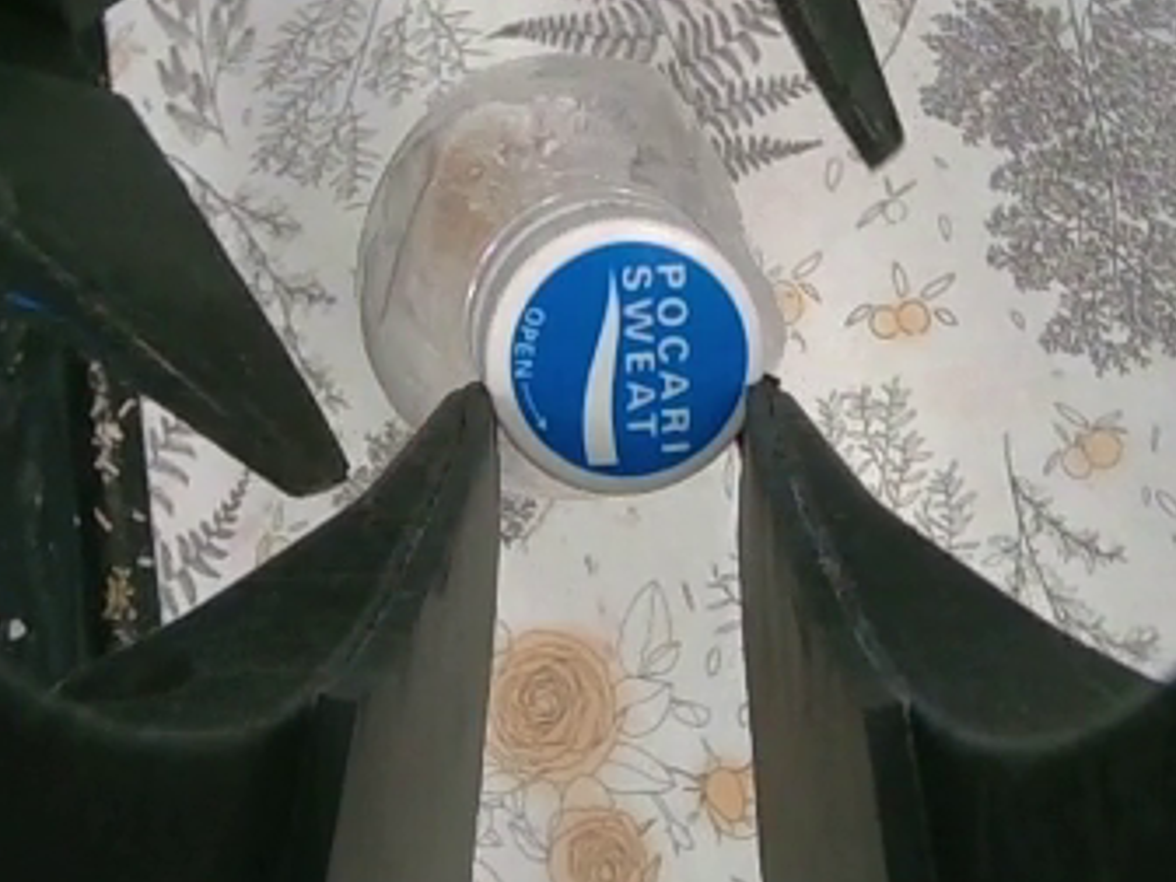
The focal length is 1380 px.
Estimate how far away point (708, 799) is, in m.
0.358
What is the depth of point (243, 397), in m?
0.175
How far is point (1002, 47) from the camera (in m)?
0.403
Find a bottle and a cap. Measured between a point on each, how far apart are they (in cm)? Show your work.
Bottle: at (554, 253), depth ~ 13.9 cm
Cap: at (624, 323), depth ~ 14.0 cm
Difference across the image ~ 1.0 cm
Depth difference = 14.0 - 13.9 = 0.1 cm
Distance = sqrt(difference across the image**2 + depth difference**2) = sqrt(1.0**2 + 0.1**2) = 1.0 cm
